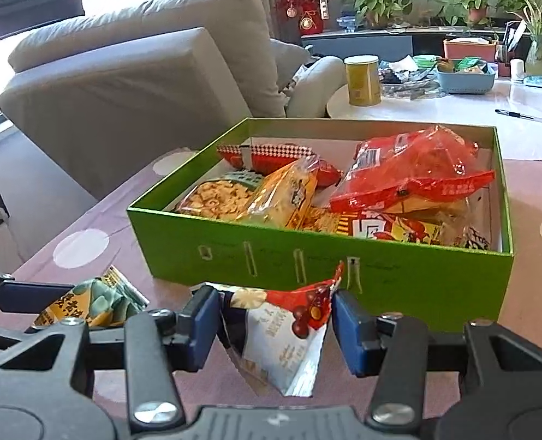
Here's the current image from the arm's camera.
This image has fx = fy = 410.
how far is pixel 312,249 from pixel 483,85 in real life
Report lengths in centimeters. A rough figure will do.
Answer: approx 91 centimeters
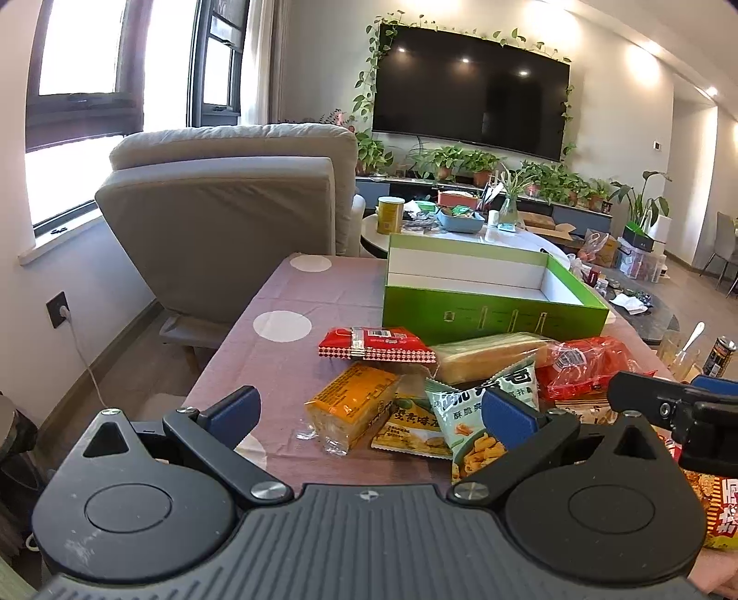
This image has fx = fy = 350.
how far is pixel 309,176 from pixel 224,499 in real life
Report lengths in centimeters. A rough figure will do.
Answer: approx 58 centimeters
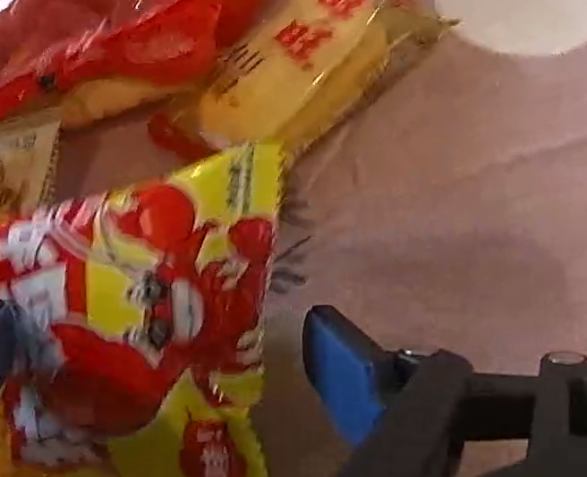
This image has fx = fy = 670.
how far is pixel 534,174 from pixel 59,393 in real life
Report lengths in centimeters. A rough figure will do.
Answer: approx 14 centimeters
